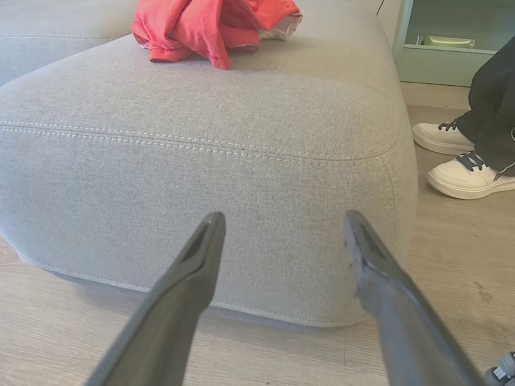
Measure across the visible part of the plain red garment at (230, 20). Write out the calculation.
Real size ~ 21.2 cm
Endpoints: (135, 10), (297, 27)
Size in pixels = sqrt((297 - 135)**2 + (27 - 10)**2) = 163 px
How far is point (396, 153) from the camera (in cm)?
29.8
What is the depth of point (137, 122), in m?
0.298
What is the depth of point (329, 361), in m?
0.445
